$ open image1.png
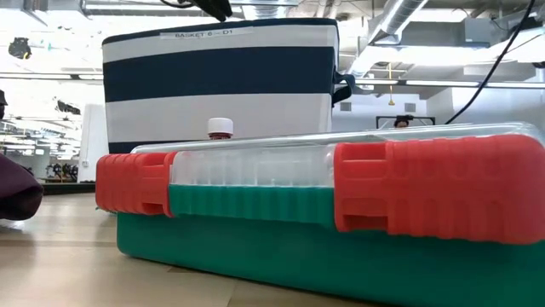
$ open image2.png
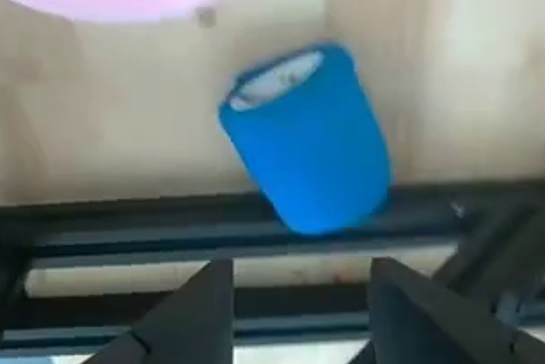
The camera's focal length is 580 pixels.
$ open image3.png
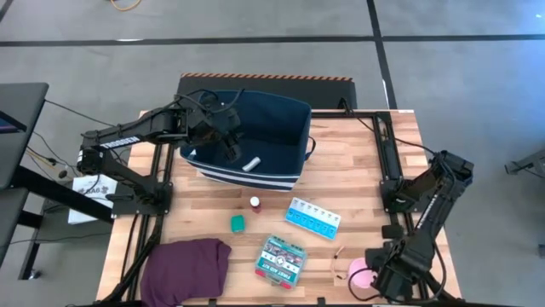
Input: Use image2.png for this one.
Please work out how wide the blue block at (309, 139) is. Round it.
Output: 5 centimetres
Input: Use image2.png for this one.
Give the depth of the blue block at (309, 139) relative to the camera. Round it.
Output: 19 centimetres
